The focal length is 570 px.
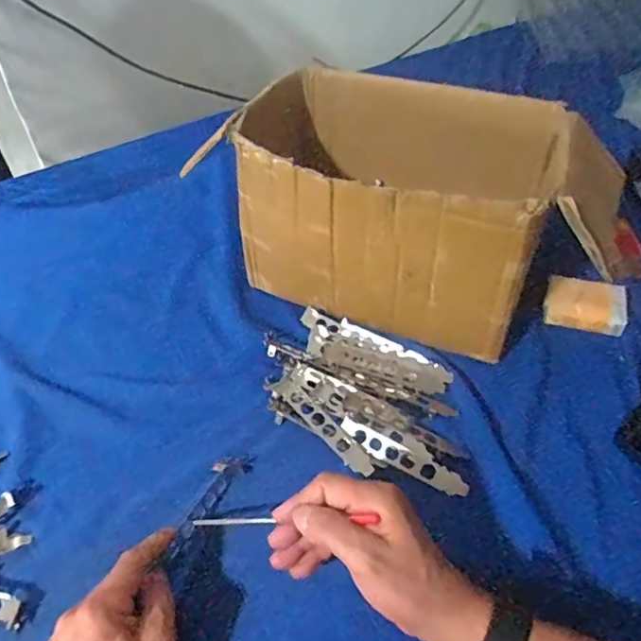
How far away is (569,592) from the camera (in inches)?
17.34

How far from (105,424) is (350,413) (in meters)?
0.24

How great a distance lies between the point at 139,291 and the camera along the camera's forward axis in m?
0.68

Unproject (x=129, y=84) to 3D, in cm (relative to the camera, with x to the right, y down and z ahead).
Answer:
(-37.2, -46.0, 107.9)

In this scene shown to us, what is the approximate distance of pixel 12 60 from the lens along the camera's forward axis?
1.02 m

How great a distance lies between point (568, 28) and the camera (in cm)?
108.5

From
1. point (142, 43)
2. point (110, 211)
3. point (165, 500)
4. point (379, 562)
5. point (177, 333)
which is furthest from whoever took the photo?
point (142, 43)

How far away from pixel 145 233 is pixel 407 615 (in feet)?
1.85

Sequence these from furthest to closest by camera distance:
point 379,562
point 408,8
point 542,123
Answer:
point 408,8
point 542,123
point 379,562

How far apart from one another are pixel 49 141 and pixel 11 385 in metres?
0.74

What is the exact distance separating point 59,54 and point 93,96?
0.310 feet

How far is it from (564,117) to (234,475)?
17.37 inches

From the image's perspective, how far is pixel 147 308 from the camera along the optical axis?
0.66 metres

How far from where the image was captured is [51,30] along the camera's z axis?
995 mm

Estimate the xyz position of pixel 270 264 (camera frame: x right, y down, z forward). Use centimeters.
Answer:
(-5.3, -6.0, 60.2)

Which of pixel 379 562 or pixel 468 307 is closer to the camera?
pixel 379 562

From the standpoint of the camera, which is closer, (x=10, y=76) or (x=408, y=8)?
(x=10, y=76)

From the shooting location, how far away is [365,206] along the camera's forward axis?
1.605 ft

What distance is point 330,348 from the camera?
0.58 meters

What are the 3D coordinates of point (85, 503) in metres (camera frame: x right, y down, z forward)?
(-0.204, 0.159, 0.493)

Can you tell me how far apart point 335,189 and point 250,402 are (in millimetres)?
218

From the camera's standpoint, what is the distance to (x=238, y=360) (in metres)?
0.59

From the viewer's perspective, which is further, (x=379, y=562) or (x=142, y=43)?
(x=142, y=43)
